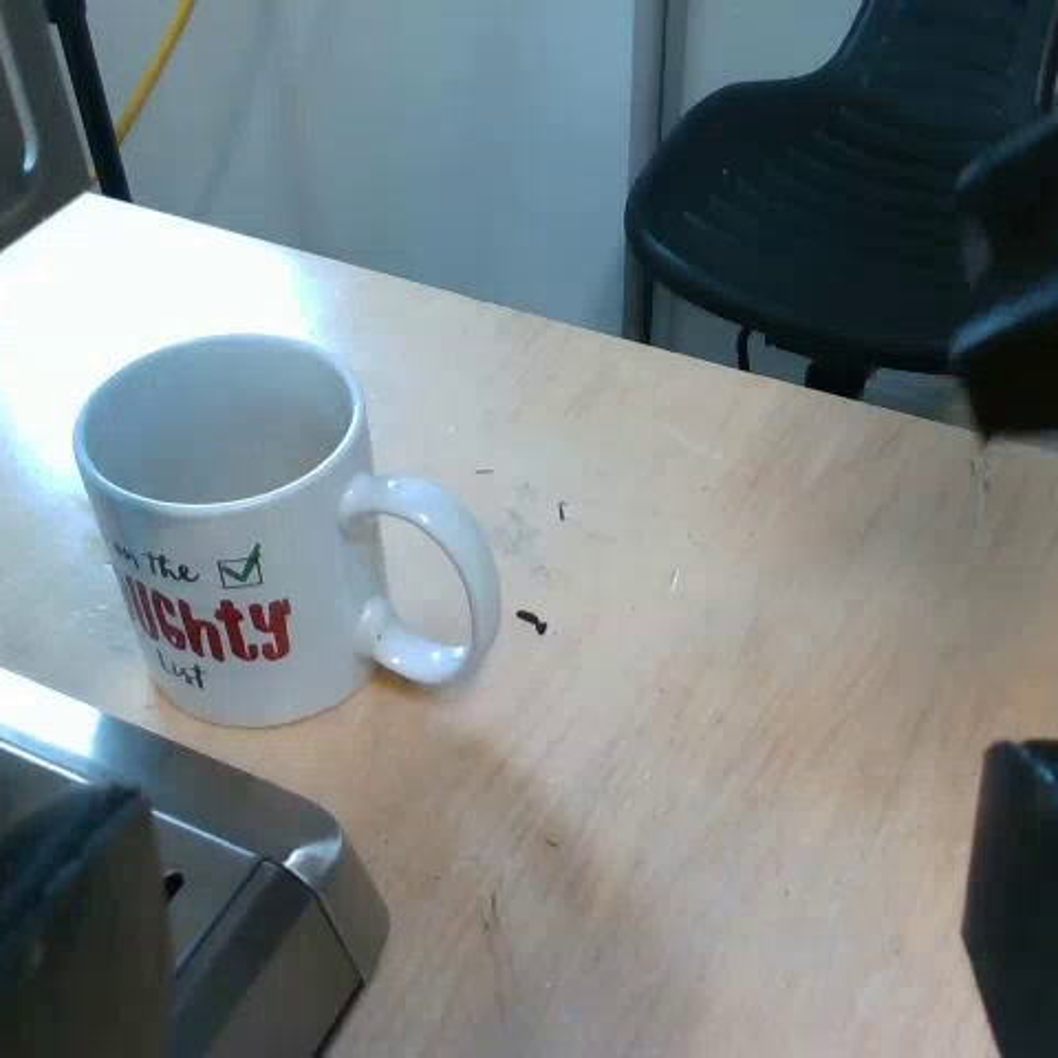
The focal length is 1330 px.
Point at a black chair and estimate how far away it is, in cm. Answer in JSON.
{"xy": [843, 177], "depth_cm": 97.6}
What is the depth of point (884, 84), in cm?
101.3
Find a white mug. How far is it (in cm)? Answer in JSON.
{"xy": [236, 530], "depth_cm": 35.3}
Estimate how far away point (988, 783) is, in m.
0.12
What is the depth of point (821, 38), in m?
1.10
